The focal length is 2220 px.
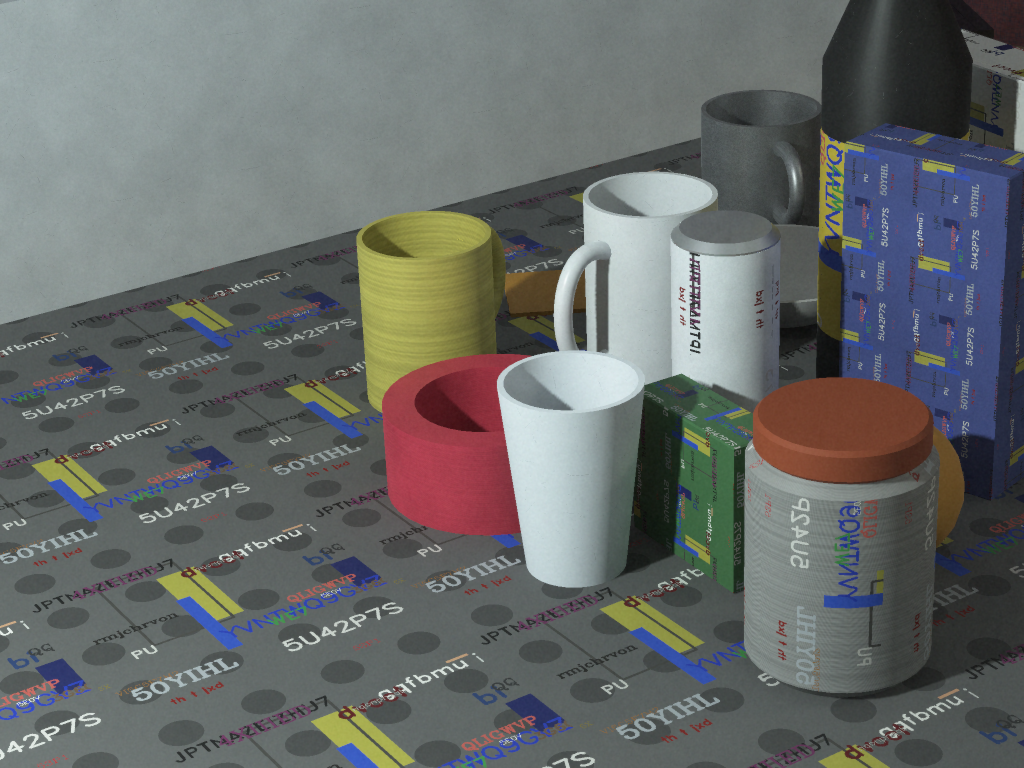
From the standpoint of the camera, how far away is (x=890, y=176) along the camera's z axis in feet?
3.499

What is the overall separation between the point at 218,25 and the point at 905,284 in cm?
58.4

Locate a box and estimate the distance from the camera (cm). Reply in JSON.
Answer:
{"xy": [694, 476], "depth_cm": 102.4}

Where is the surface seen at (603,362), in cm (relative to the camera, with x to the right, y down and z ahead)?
(4.3, -1.0, 104.0)

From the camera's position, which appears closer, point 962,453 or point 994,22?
point 962,453

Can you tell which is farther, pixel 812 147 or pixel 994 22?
pixel 994 22

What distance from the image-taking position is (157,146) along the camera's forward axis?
1.481 meters

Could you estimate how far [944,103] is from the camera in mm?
1113

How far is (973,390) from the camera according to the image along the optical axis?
42.40 inches

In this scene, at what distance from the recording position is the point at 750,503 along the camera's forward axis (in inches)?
36.61

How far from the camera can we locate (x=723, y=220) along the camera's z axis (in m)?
1.084

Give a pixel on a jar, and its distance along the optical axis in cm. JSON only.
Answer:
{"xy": [840, 536], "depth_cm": 90.2}

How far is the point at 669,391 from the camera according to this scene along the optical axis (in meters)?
1.047

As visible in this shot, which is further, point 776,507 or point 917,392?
point 917,392

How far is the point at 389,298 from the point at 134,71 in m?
0.368

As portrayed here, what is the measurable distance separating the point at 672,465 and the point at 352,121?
0.598m

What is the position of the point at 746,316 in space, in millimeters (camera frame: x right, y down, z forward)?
(113, -32, 1069)

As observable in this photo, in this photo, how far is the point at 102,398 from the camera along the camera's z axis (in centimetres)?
124.3

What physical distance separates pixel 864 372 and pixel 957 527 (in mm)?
96
